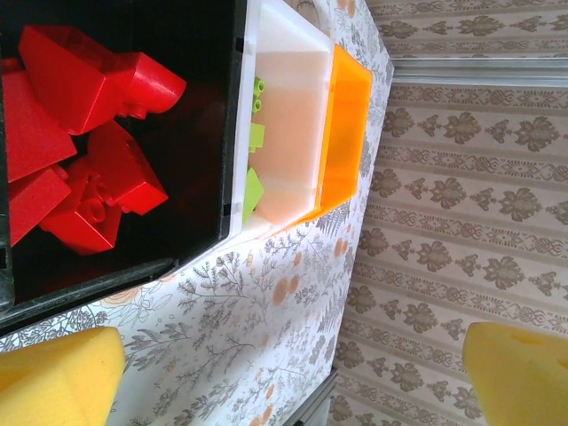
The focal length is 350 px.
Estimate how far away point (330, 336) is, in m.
0.735
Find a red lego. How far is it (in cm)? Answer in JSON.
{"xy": [38, 144], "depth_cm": 14.4}
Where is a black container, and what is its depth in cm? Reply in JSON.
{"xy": [192, 35], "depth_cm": 18.3}
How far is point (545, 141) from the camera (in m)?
0.665
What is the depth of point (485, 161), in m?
0.712
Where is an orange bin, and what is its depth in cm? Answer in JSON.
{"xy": [351, 79], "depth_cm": 35.9}
